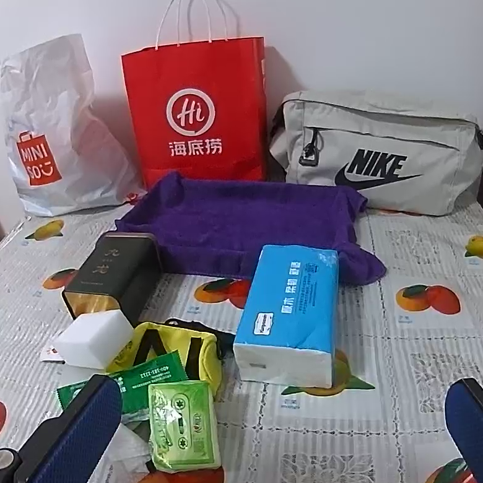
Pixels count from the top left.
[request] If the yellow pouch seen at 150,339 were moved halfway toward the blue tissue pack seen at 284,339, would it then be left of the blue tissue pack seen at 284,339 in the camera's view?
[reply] yes
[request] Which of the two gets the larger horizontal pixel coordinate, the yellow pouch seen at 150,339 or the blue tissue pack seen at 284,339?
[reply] the blue tissue pack
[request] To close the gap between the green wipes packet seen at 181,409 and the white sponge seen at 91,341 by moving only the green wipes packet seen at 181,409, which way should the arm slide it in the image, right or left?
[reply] left
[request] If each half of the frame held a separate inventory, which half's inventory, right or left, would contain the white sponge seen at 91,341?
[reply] left
